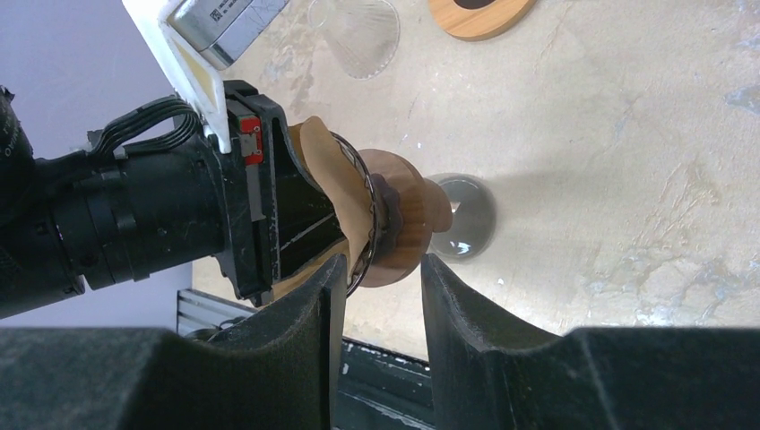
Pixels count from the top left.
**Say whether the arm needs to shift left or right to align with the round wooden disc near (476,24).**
right

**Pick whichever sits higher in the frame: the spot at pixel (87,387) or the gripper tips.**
the gripper tips

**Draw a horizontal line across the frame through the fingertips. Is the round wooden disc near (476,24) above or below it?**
above

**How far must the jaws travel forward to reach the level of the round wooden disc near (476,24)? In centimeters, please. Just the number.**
29.6

